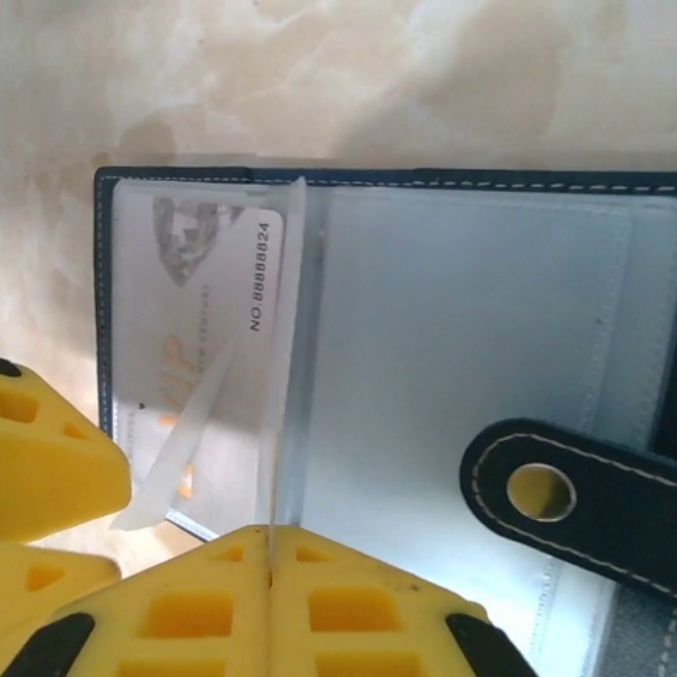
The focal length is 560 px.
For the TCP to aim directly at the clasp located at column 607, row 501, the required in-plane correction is 4.8 cm to the right and 1.7 cm up.
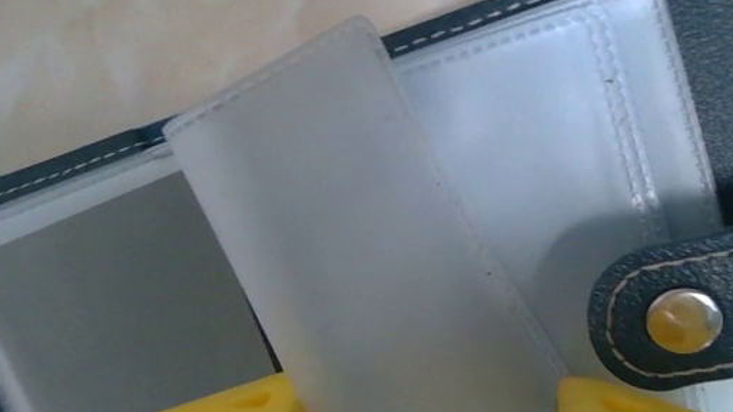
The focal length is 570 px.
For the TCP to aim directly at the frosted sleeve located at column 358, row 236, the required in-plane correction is 1.2 cm to the left and 3.0 cm up.
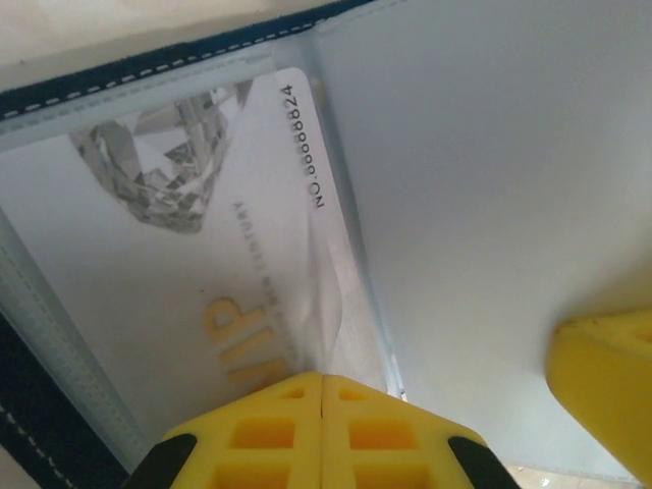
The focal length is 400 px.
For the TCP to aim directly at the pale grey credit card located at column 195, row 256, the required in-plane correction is 2.3 cm to the left and 3.9 cm up.
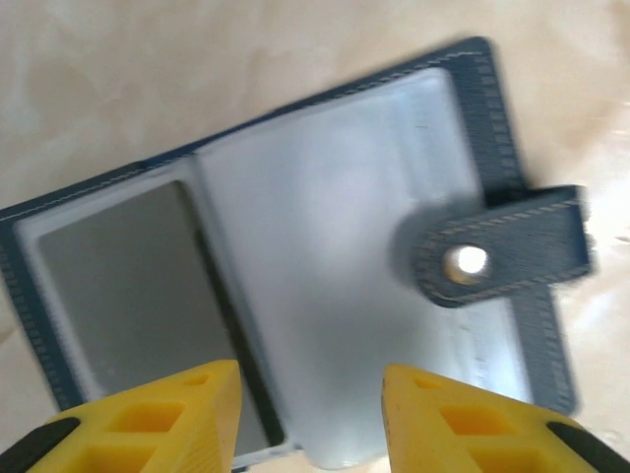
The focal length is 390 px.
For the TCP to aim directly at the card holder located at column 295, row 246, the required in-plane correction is 0.5 cm to the left and 2.2 cm up.
